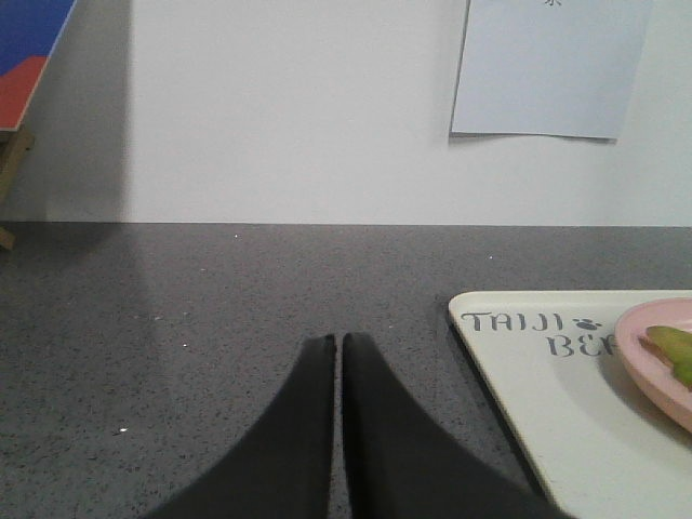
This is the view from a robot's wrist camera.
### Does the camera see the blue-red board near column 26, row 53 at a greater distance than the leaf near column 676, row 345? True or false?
true

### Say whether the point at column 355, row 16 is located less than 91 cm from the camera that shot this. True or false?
true

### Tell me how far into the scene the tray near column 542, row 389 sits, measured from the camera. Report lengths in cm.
about 34.1 cm

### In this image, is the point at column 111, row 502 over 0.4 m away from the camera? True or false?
false

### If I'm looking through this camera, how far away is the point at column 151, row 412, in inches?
about 12.3 in

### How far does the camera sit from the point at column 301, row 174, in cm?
about 66.4 cm

